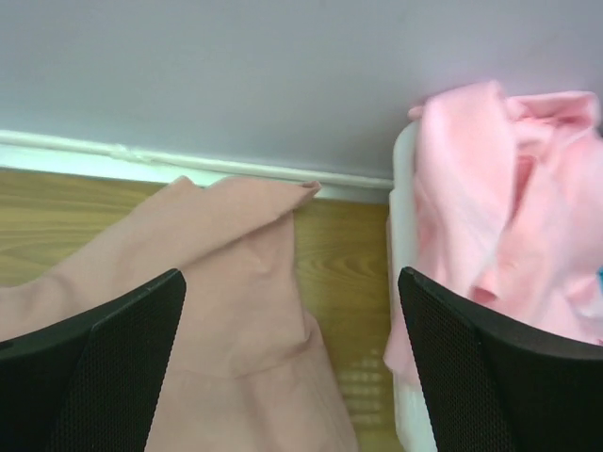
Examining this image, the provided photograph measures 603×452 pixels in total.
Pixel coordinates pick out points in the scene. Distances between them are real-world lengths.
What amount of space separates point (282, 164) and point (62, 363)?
281mm

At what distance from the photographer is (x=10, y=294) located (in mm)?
257

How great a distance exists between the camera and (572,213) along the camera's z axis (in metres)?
0.250

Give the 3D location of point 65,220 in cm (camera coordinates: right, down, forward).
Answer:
(-18.4, -0.6, 28.2)

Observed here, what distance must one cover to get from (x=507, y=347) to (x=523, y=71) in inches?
9.10

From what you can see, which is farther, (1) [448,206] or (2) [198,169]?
(2) [198,169]

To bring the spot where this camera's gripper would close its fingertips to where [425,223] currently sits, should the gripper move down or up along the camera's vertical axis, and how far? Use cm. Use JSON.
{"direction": "up", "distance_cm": 2.2}

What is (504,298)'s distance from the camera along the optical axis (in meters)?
0.240

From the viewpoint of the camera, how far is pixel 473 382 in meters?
0.084

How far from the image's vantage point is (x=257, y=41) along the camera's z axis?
0.708ft

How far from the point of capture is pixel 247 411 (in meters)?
0.267

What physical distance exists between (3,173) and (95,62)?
13.2cm

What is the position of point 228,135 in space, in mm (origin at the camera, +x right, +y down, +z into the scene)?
(-63, -77, 306)

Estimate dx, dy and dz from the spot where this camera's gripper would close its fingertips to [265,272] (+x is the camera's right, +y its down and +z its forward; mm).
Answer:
(-26, 17, 155)

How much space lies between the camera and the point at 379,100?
26.6 cm

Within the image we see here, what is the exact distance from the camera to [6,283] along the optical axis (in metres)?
0.259

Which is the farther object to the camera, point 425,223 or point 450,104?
point 450,104

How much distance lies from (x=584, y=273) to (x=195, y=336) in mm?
292

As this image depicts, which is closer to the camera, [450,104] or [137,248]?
[450,104]

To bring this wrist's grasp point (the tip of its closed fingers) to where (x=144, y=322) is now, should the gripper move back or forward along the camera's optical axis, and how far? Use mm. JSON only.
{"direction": "back", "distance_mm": 36}

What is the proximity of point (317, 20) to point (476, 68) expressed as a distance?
0.109 metres

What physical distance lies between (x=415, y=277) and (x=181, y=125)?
0.766 feet

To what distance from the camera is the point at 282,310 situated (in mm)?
297

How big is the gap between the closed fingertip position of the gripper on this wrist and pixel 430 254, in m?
0.090

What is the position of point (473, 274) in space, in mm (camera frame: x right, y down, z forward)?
(88, 24, 192)

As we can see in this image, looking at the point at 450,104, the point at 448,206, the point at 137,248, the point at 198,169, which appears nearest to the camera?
the point at 448,206

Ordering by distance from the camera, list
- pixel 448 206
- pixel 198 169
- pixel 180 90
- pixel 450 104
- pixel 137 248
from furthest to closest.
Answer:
pixel 198 169 > pixel 137 248 > pixel 180 90 > pixel 450 104 > pixel 448 206
